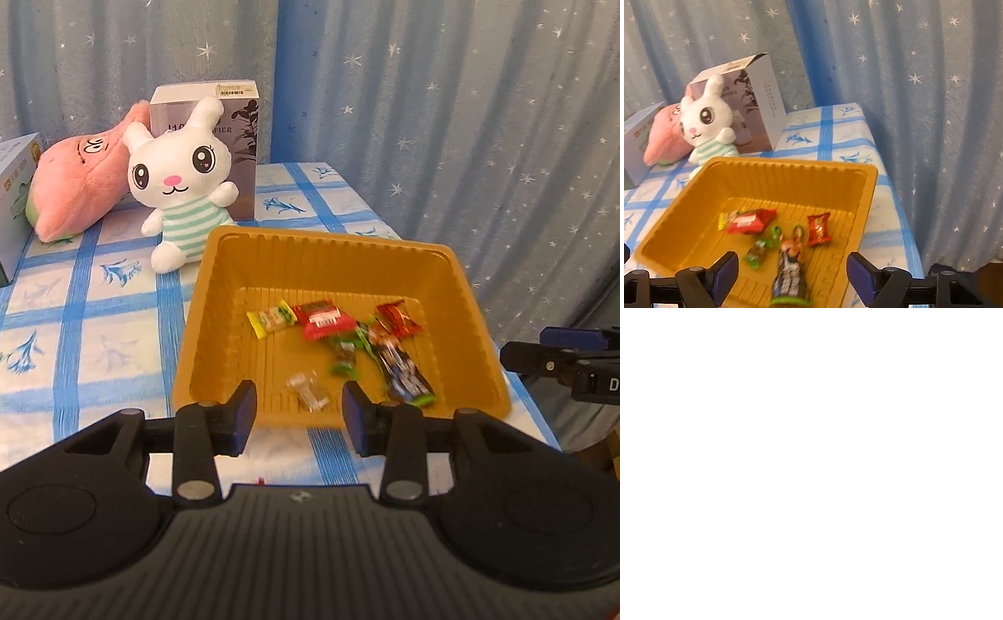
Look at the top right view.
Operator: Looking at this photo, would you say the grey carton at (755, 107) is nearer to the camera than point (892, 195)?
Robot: No.
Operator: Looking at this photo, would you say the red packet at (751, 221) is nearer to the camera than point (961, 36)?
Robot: Yes.
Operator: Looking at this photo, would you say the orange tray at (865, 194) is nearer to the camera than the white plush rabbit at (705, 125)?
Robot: Yes.
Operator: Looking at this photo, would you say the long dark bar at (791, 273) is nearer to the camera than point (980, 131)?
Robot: Yes.
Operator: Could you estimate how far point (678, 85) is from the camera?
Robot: 31.5 inches.
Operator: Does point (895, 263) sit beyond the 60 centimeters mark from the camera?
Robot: No.
